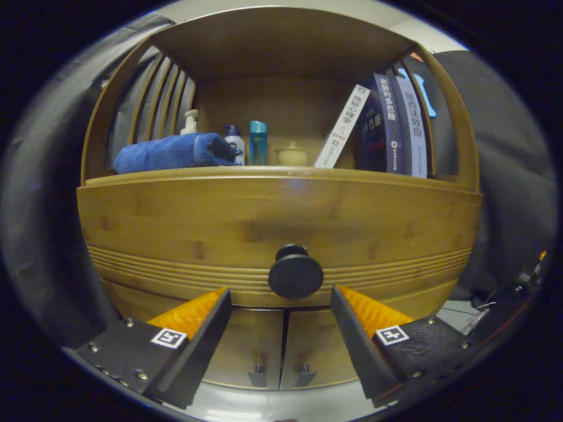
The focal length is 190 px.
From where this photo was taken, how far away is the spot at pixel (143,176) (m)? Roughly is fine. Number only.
0.15

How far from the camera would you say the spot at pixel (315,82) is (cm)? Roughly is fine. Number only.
45

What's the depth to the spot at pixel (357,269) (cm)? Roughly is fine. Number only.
17

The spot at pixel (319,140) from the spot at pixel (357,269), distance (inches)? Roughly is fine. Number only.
17

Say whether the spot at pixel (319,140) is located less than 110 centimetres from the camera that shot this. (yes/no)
Yes.

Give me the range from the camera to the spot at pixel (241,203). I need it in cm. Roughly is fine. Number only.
15

